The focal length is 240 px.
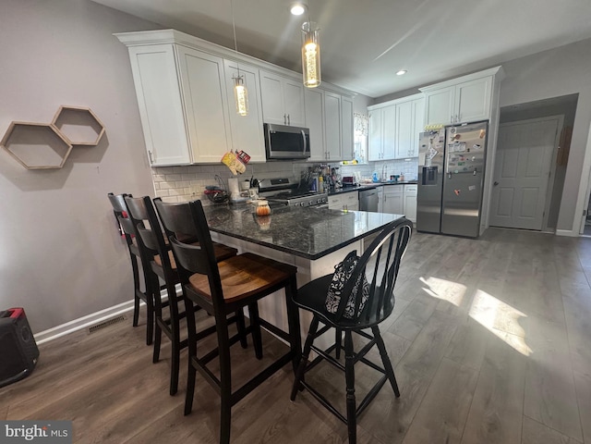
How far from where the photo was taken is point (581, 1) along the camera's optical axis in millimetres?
2350

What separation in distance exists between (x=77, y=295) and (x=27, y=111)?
1.50 meters

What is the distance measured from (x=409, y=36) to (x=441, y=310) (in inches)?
119

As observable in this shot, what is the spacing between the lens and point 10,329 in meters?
1.55

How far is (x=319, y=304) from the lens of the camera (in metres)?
1.12

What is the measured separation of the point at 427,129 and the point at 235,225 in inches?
158

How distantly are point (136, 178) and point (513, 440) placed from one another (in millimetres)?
3156

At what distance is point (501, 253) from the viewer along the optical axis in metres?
3.28

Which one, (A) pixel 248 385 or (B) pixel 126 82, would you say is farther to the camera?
(B) pixel 126 82

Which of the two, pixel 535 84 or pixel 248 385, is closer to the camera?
pixel 248 385

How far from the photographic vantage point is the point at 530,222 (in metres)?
4.32

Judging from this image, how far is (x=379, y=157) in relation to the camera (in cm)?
523

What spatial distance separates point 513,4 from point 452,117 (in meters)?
1.71

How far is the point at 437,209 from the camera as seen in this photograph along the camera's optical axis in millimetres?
4219

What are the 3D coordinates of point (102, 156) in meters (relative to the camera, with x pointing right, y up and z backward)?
(-1.72, 0.58, -2.12)

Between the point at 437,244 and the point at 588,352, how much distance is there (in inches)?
90.9

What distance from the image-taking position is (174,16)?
7.38ft

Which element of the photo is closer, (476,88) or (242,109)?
(242,109)

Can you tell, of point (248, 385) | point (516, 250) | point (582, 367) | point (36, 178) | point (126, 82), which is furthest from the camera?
point (516, 250)

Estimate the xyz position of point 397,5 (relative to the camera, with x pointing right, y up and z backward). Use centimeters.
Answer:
(95, 203, -224)

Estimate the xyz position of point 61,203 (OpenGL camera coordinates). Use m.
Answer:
(-1.93, 0.16, -1.97)

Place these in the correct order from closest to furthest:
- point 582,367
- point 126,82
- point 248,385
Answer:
point 248,385 → point 582,367 → point 126,82

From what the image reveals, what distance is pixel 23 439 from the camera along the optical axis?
1229mm
